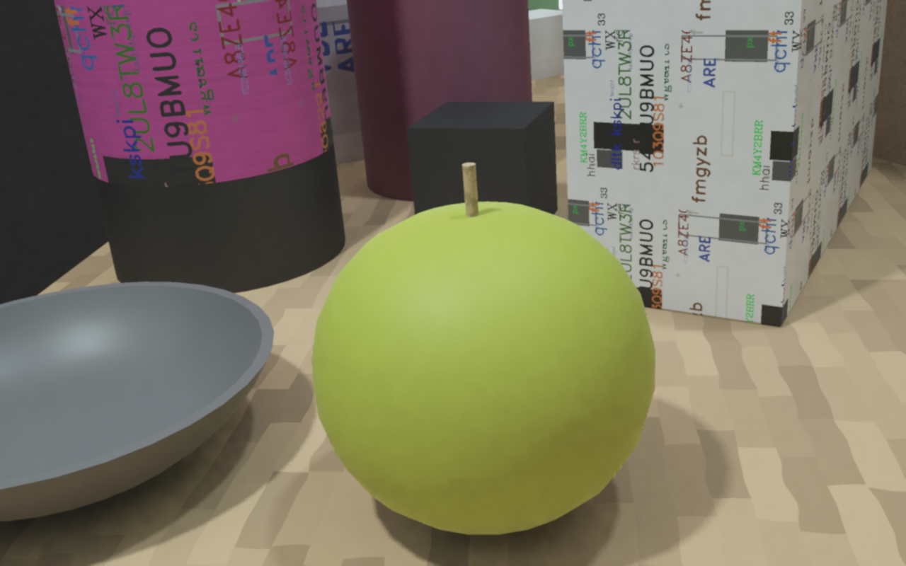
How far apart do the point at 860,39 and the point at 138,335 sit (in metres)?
0.261

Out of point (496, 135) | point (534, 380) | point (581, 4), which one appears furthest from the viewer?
point (496, 135)

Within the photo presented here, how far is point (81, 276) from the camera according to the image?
35.6 cm

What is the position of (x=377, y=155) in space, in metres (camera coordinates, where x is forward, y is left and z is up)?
(0.418, 0.033, 0.056)

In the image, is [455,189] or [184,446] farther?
[455,189]

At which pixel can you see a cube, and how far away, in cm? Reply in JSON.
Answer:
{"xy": [495, 148], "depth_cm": 33.9}

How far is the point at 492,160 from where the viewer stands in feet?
1.120

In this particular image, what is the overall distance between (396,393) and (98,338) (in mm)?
141

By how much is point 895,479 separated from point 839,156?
154 mm

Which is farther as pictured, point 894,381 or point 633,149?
point 633,149

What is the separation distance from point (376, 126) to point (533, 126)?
3.65 inches

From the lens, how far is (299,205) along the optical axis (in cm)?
33.3

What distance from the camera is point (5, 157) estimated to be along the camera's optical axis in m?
0.707

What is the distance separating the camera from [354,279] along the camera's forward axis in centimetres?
17.9

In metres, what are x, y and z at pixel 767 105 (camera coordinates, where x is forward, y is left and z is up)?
(0.252, -0.084, 0.047)

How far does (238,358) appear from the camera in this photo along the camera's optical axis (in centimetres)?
24.8

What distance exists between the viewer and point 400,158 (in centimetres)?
40.9

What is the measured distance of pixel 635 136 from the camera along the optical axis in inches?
10.78
